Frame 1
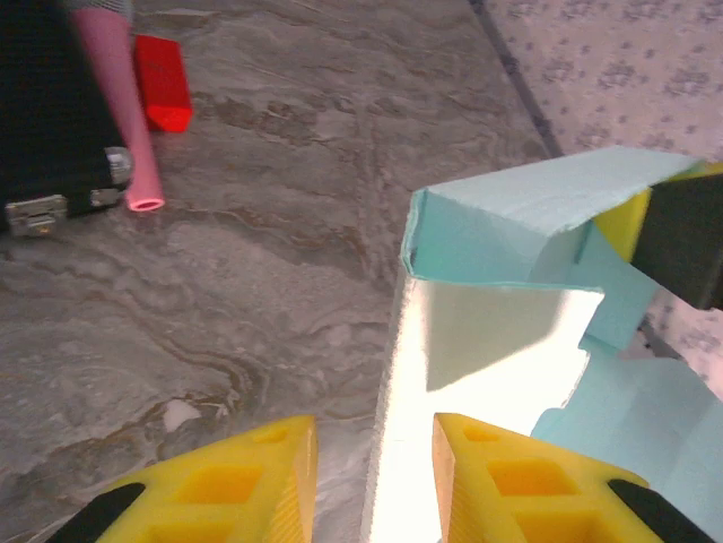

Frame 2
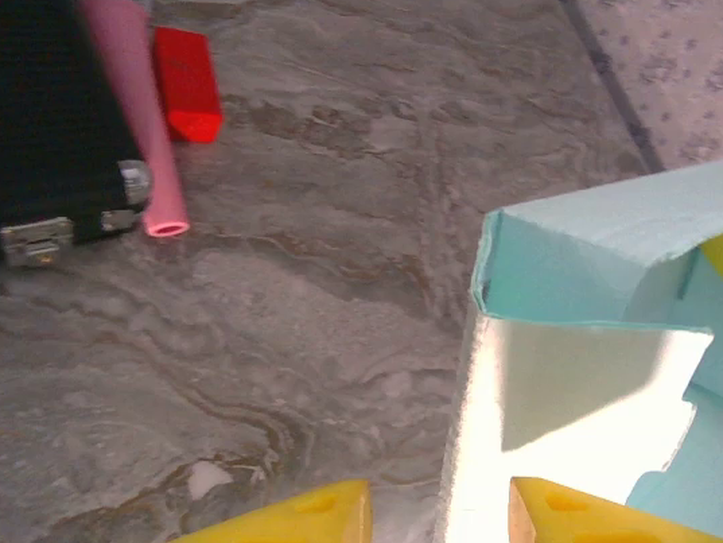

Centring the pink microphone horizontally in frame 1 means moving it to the right.
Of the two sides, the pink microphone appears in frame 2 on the left.
